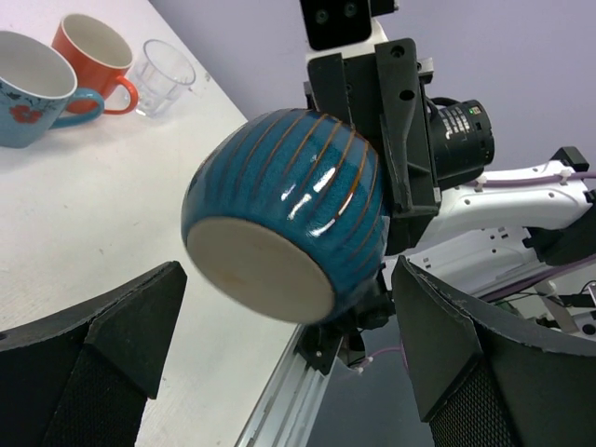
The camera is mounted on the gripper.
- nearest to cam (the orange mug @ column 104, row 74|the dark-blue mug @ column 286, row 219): the dark-blue mug
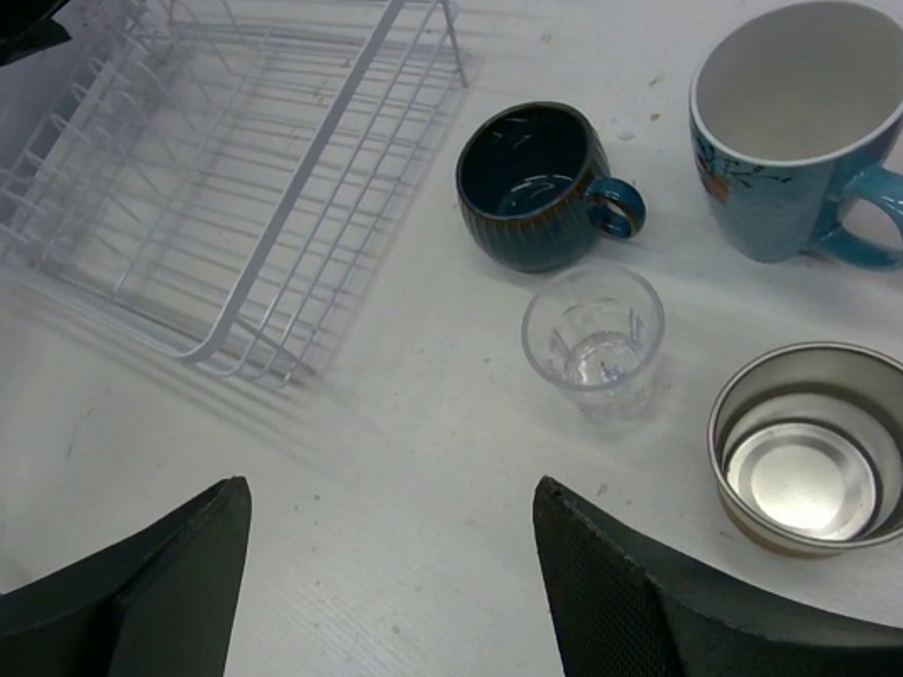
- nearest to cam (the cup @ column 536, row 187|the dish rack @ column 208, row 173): the cup
